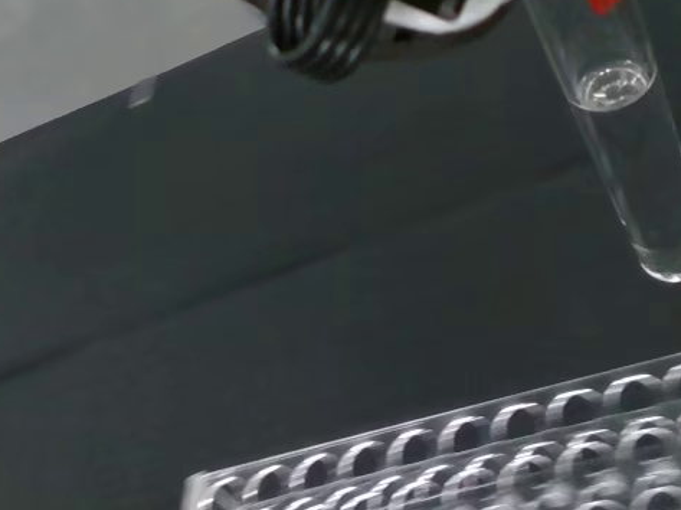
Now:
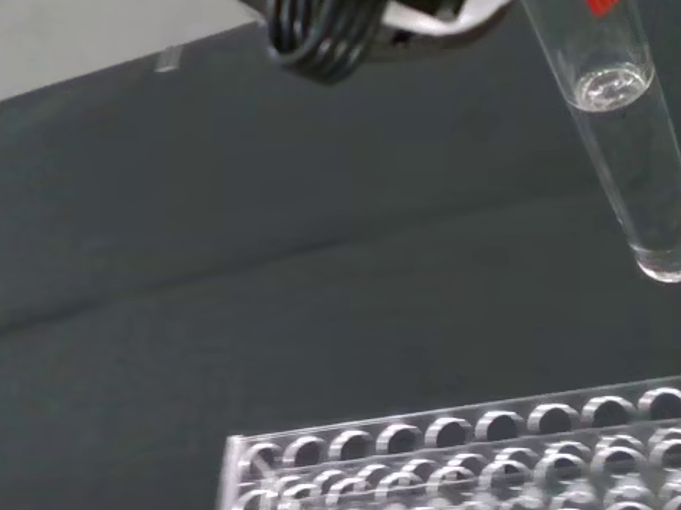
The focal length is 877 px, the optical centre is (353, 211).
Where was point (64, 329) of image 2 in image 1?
[38, 377]
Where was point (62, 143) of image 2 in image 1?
[34, 189]
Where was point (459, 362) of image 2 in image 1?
[433, 370]
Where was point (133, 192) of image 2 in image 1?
[103, 230]
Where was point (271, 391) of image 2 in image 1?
[244, 420]
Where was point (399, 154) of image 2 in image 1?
[364, 163]
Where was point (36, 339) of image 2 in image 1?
[12, 390]
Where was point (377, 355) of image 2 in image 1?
[350, 371]
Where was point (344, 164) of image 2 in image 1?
[310, 179]
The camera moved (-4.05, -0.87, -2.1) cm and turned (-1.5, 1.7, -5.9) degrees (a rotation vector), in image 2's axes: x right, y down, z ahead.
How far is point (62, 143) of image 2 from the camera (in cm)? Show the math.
Match in image 1: (34, 189)
Lens distortion: small
Without the rotation = (34, 189) rotated by (1.5, -1.7, 5.9) degrees = (9, 131)
Parallax in x = 9 - 62 = -53 px
Pixels from centre = 9 - 353 = -344 px
Depth = (focal length * move right - pixels from centre * move ahead) / parallax = (877 * (-4.05) - (-344) * (-2.1)) / (-53) = (-3551.85 - 722.4) / (-53) = -4274.25 / (-53) = 80.6 cm
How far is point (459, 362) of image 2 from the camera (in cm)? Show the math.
Match in image 1: (433, 370)
Lens distortion: small
Without the rotation = (433, 370) rotated by (1.5, -1.7, 5.9) degrees = (391, 352)
Parallax in x = 391 - 459 = -68 px
Pixels from centre = 391 - 353 = 38 px
Depth = (focal length * move right - pixels from centre * move ahead) / parallax = (877 * (-4.05) - 38 * (-2.1)) / (-68) = (-3551.85 - (-79.8)) / (-68) = -3472.05 / (-68) = 51.1 cm
